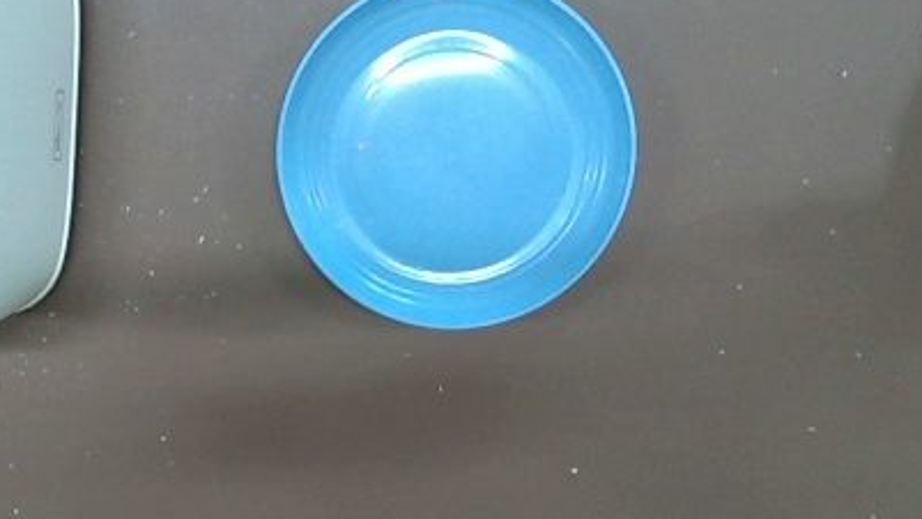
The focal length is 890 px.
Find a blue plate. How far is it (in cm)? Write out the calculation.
Position in the image: (456, 145)
Opposite edges: (279, 149), (635, 149)
Size in pixels = 635 - 279 = 356 px
Real size: about 19.7 cm
Depth = focal length * real size / size in pixels = 890 * 19.7 / 356 = 49.2 cm
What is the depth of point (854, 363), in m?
0.539
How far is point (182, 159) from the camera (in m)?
0.521
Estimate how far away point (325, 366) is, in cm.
54.5
